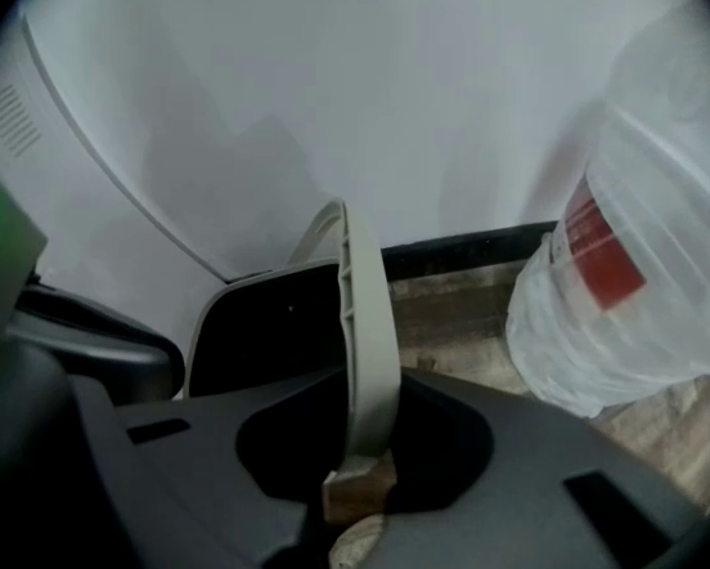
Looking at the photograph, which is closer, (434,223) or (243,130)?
(243,130)

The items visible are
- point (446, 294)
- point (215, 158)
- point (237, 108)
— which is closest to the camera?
point (237, 108)

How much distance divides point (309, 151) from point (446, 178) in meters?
0.17

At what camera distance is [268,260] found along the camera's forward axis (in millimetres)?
353

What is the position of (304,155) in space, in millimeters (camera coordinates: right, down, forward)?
(-58, -144, 188)

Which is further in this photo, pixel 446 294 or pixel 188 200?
pixel 446 294

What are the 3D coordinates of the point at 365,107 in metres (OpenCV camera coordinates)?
(0.009, -0.169, 0.144)

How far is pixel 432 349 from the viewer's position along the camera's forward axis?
0.31 meters

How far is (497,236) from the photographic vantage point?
0.28 m

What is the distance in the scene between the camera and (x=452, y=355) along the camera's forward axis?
29.8 cm

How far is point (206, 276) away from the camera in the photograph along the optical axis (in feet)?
1.16

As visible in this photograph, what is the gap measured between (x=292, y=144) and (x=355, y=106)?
0.08 meters

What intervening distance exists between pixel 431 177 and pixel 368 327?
211 mm

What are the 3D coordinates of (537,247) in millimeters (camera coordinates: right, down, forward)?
(354, -66, 288)

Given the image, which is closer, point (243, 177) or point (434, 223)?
point (243, 177)

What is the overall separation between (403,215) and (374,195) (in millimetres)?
54

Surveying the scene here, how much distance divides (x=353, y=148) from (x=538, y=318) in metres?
0.30

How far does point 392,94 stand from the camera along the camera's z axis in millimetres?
132

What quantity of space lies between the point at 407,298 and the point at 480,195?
22.2 centimetres

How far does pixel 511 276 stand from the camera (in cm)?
31.6

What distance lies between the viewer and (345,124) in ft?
0.52

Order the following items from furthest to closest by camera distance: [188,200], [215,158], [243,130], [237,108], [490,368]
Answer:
[490,368], [188,200], [215,158], [243,130], [237,108]

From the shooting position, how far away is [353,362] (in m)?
0.08
